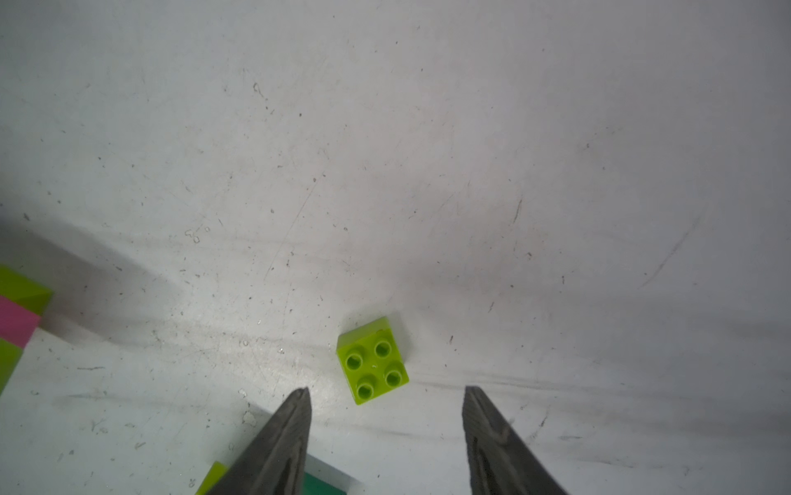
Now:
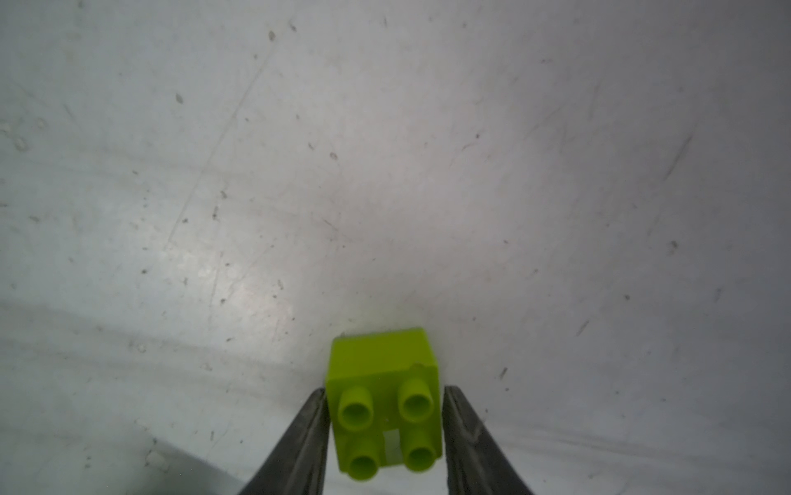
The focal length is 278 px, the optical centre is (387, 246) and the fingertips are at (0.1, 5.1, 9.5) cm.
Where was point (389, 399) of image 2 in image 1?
[370, 350]
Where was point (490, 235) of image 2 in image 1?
[429, 260]
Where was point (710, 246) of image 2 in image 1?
[549, 253]
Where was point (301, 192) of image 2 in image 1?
[330, 248]
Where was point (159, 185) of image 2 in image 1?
[260, 252]
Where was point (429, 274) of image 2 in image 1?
[400, 284]
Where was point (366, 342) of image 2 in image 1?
[369, 324]
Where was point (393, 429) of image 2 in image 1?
[373, 365]
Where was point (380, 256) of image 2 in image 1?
[373, 277]
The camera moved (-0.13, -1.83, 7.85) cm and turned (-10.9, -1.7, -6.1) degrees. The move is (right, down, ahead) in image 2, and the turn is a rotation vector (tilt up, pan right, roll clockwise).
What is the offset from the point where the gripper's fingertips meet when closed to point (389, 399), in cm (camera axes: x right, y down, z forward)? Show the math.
In image 1: (370, 350)
Lens distortion: small
Without the rotation = (370, 350) rotated by (10.9, 1.7, 6.1) degrees = (371, 291)
Disparity in y = 291 − 399 = -108 px
Pixels from centre = 291 − 246 = 45 px
Depth = (focal length × move down − pixels from centre × move ahead) / disparity = (278 × (-1.83) − 45 × 7.85) / (-108) = (-508.74 − 353.25) / (-108) = -861.99 / (-108) = 8.0 cm
Right of the camera ≈ 0.1 cm
Down from the camera ≈ 4.1 cm
Offset = (right, down, depth) − fingertips = (0.1, 4.1, 8.0) − (0.1, 5.1, 9.5) = (0.0, -1.0, -1.5) cm
Is that point where the fingertips would close? maybe
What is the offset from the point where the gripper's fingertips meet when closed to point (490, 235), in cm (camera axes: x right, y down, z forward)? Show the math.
In image 1: (429, 260)
Lens distortion: small
Without the rotation = (429, 260) rotated by (10.9, 1.7, 6.1) degrees = (439, 212)
Disparity in x = 439 − 490 = -51 px
Pixels from centre = 439 − 387 = 52 px
Depth = (focal length × move right − pixels from centre × move ahead) / disparity = (278 × (-0.13) − 52 × 7.85) / (-51) = (-36.14 − 408.2) / (-51) = -444.34 / (-51) = 8.7 cm
Right of the camera = (x − centre x) × depth / focal length = (490 − 387) × 8.7 / 278 = 3.2 cm
Down from the camera = (y − centre y) × depth / focal length = (235 − 246) × 8.7 / 278 = -0.3 cm
Offset = (right, down, depth) − fingertips = (3.2, -0.3, 8.7) − (0.1, 5.1, 9.5) = (3.1, -5.4, -0.8) cm
Is that point where the fingertips would close? no
